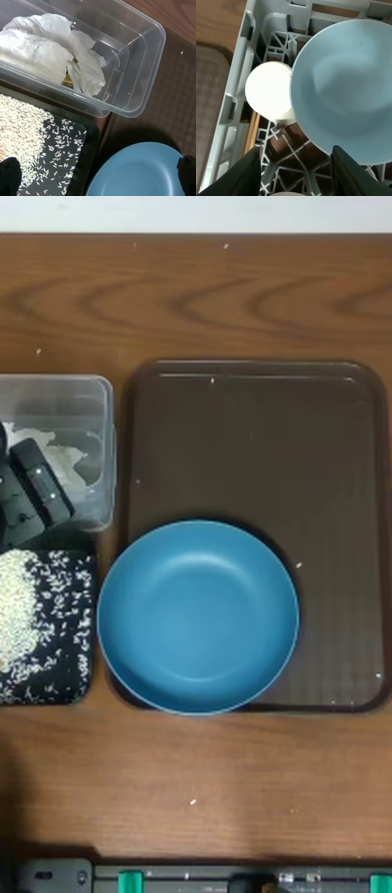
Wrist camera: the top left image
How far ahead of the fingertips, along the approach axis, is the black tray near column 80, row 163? About 5.9 in
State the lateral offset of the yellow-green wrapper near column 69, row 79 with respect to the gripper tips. Left by 1.6 in
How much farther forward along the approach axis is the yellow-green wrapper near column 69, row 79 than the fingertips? About 6.5 in
